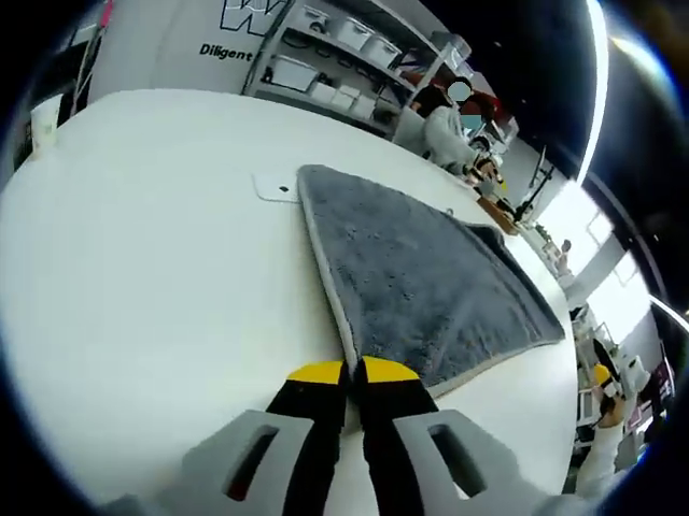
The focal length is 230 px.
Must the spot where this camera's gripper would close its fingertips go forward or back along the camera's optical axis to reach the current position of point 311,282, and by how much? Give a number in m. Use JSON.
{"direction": "forward", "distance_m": 0.043}

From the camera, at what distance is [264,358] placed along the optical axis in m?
0.112

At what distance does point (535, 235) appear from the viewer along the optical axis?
8.612ft

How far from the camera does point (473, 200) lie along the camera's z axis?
1011 millimetres

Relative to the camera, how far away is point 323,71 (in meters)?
1.817

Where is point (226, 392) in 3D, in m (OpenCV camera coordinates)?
(-0.061, 0.068, 0.088)

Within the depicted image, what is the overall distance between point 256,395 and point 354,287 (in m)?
0.099

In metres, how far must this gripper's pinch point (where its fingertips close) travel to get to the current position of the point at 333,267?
0.063

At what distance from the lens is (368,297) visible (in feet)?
0.535

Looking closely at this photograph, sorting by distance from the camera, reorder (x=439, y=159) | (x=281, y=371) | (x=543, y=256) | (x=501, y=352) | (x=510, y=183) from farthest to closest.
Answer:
(x=510, y=183) → (x=543, y=256) → (x=439, y=159) → (x=501, y=352) → (x=281, y=371)

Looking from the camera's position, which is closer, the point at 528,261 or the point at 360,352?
the point at 360,352

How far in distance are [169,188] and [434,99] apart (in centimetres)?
205.6

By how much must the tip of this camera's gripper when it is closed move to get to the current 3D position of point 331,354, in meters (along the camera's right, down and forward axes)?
(-0.008, 0.010, 0.009)

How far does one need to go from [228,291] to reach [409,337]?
0.415 ft

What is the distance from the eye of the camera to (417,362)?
0.137m

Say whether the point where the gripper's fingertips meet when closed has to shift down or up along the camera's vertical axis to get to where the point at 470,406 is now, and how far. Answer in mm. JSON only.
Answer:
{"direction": "down", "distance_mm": 79}

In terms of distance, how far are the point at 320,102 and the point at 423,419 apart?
213.3cm

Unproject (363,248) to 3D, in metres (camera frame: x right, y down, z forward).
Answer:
(0.013, -0.008, 0.200)

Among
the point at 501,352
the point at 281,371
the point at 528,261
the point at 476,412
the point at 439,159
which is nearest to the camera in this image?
the point at 281,371

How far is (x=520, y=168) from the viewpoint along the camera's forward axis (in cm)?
431.7

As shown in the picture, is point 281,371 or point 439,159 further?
point 439,159

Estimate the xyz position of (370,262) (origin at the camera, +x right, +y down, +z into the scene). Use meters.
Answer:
(0.019, 0.004, 0.192)

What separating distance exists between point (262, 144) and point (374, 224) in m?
0.226

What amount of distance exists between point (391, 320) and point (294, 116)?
612 millimetres

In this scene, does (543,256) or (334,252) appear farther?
(543,256)

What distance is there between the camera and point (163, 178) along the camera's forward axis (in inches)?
6.28

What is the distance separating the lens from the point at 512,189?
4.531m
